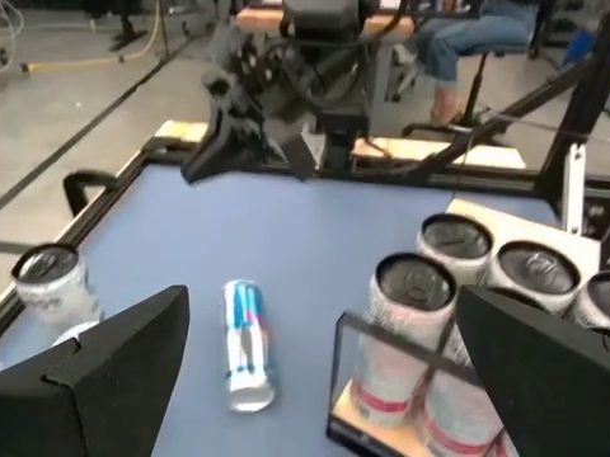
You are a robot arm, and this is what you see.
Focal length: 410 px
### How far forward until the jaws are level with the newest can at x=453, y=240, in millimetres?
Approx. 190 mm.

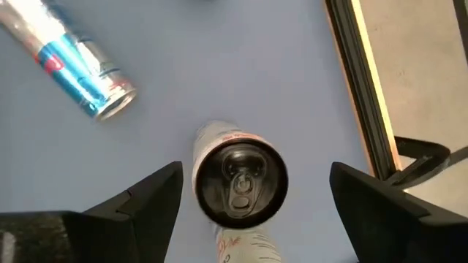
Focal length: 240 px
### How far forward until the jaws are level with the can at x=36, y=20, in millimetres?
Approx. 117 mm.

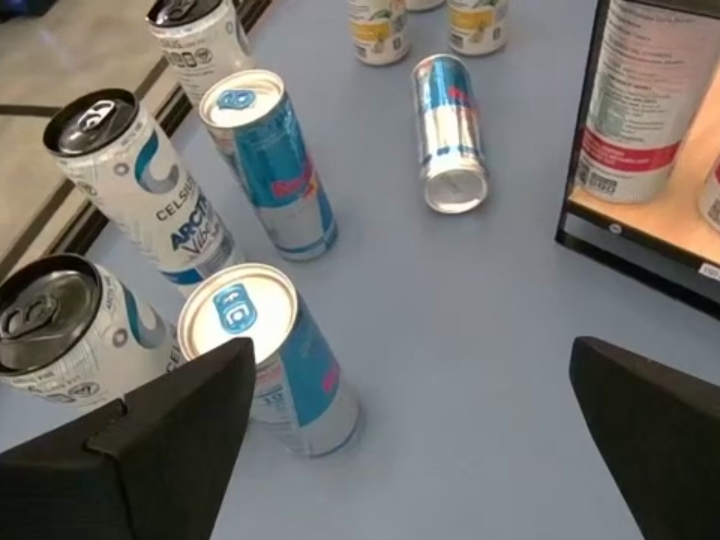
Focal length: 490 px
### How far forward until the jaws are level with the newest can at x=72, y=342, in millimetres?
Approx. 58 mm.

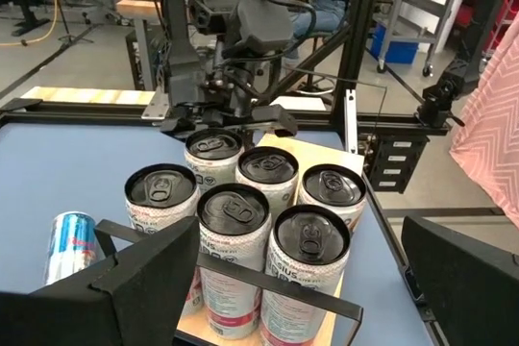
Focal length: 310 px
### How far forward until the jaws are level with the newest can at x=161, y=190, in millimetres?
Approx. 120 mm.

